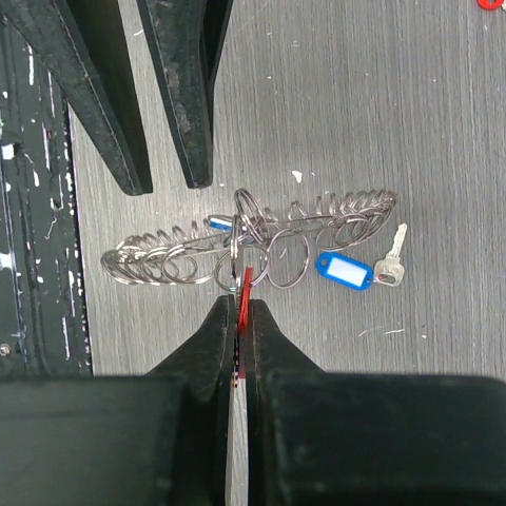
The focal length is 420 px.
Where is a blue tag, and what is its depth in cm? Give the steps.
Location: (343, 271)
Opposite edges: (316, 259), (372, 281)
Apparent span = sqrt((372 - 316)^2 + (281 - 259)^2) = 60 px
Actual span: about 5.0 cm
Depth = focal length * actual span / apparent span = 420 * 5.0 / 60 = 35.0 cm
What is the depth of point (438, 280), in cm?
34.3
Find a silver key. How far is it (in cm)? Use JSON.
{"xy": [392, 258], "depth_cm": 34.3}
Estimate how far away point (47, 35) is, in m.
0.080
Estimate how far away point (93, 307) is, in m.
0.368
